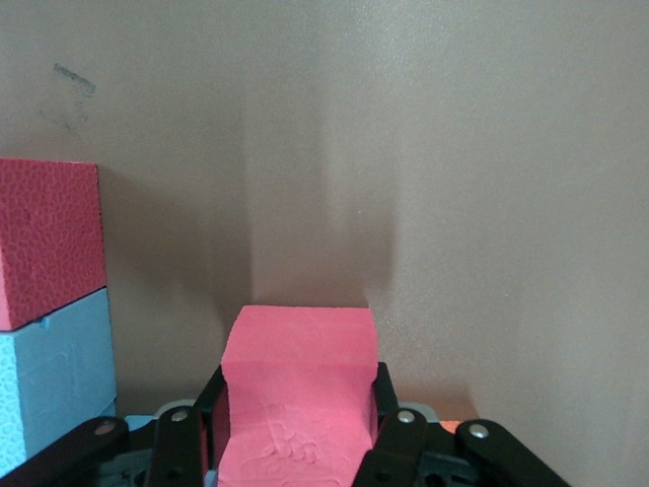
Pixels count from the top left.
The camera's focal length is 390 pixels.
Tell me whether the red block at (296, 380) is closer to the camera than pixel (441, 398). (Y/N)
Answer: Y
Estimate the camera's range to pixel (445, 408). Give it in centimeters.
Answer: 20.1cm
Does pixel (84, 394) sit beyond the 40cm mark from the camera? (Y/N)
Answer: N
Distance of the pink block at (46, 245) from the lens in centimeters?
Answer: 15.0cm
Check if pixel (229, 139) is closer to camera than pixel (2, 258). (Y/N)
Answer: N
Looking at this photo, what's the depth of pixel (208, 280) in centimeters?
Answer: 19.0cm
Depth to pixel (533, 29), please. Give it in centimeters.
Answer: 17.0cm
